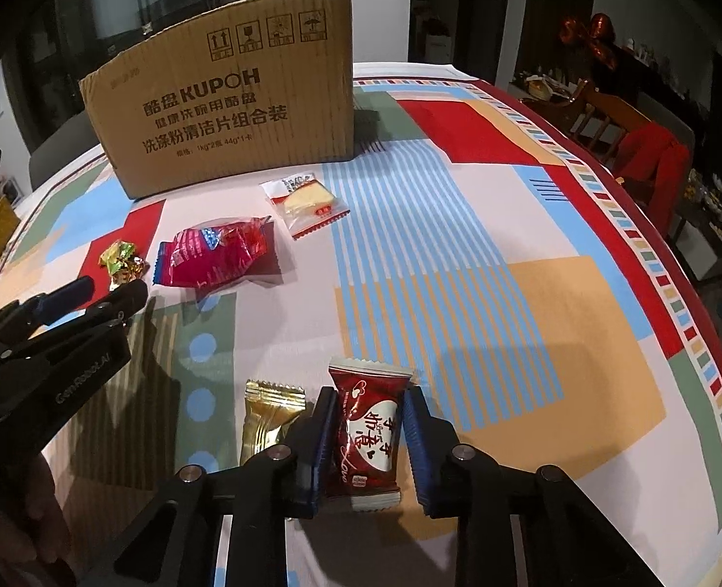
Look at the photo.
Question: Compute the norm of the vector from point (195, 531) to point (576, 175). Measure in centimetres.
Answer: ~36.8 cm

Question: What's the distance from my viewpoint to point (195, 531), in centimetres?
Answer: Close to 4.3 cm.

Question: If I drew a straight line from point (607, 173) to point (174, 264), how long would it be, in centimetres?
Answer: They're about 41.9 cm apart.

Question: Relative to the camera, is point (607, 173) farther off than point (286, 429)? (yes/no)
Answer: Yes.

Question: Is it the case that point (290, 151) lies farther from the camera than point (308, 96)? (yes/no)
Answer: Yes.

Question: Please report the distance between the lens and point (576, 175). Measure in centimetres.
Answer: That's 23.5 cm.

